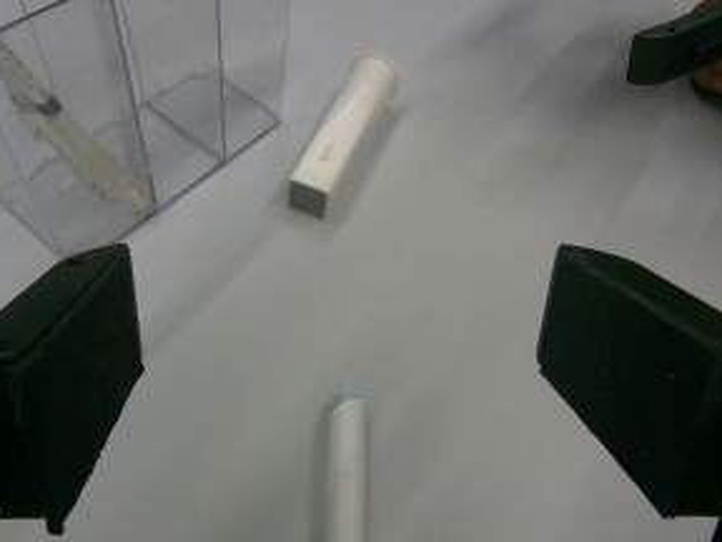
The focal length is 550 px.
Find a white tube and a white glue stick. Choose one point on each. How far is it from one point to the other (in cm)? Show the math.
White tube: pixel (344, 462), depth ≈ 17.8 cm
White glue stick: pixel (367, 91), depth ≈ 25.5 cm
Difference across the image ≈ 15.2 cm
Depth difference = 25.5 − 17.8 = 7.7 cm
Total distance = √(difference across the image² + depth difference²) = √(15.2² + 7.7²) = 17.0 cm
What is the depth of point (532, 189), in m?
0.261
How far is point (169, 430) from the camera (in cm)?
19.1
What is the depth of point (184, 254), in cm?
23.0
